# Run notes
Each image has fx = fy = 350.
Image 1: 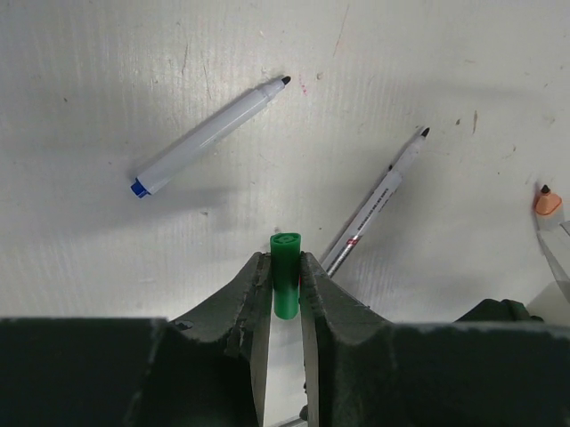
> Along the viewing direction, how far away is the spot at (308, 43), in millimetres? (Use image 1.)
I'd say 164 mm.
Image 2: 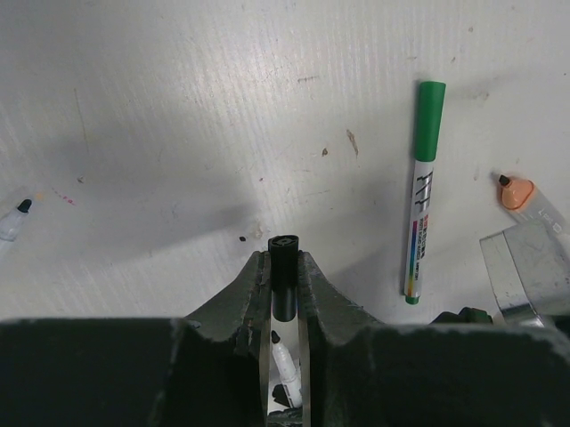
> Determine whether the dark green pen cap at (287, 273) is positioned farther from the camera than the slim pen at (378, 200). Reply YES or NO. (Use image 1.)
NO
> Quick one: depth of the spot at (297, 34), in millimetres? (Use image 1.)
It's 160 mm away.
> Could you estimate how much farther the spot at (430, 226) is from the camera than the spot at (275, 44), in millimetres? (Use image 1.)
It's 98 mm deeper.
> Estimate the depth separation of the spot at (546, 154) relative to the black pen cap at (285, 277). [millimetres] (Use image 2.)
Around 101 mm, I think.
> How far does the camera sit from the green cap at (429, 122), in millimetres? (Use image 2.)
Close to 182 mm.
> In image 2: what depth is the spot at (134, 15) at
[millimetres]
The spot at (134, 15) sits about 126 mm away.
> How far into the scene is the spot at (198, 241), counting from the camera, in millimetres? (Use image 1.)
Somewhere near 180 mm.
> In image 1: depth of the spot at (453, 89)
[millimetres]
Roughly 213 mm from the viewpoint.
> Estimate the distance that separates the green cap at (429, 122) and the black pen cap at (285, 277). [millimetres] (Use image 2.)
The distance is about 114 mm.
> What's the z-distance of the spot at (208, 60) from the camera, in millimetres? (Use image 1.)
Maybe 148 mm.
